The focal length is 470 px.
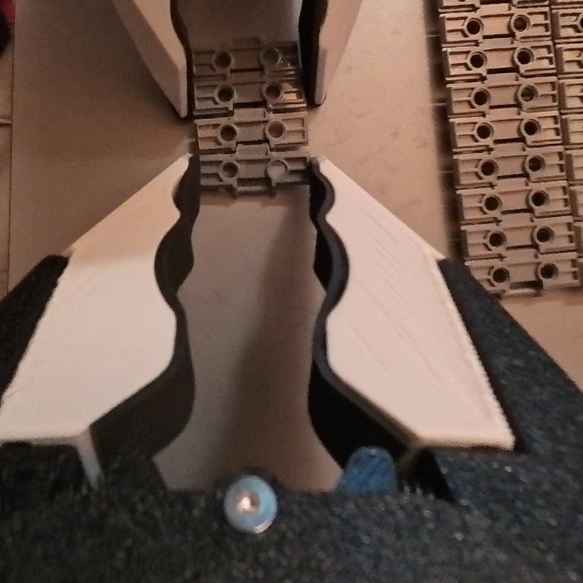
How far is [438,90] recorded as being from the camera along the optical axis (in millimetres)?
158

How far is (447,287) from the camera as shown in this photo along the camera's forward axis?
0.297 ft

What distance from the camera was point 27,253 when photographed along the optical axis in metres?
0.154

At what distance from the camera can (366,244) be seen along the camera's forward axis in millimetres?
99

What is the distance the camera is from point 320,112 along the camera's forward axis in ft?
0.510

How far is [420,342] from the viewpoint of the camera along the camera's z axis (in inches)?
3.17

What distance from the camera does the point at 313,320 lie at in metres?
0.166

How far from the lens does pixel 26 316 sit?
0.080 metres

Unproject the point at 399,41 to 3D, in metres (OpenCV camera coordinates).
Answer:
(0.038, -0.089, 0.154)

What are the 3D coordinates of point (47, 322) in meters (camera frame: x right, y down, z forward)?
(-0.042, 0.004, 0.079)

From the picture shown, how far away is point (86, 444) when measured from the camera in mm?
65
